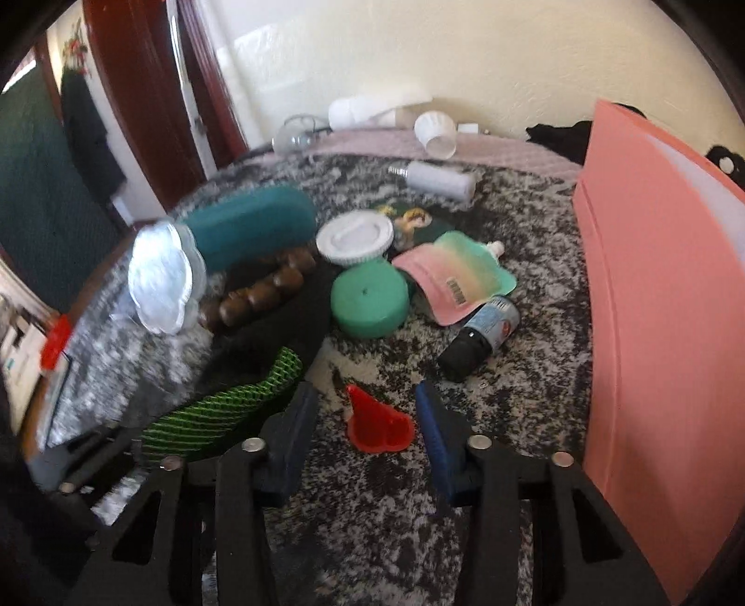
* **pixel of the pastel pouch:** x=459, y=275
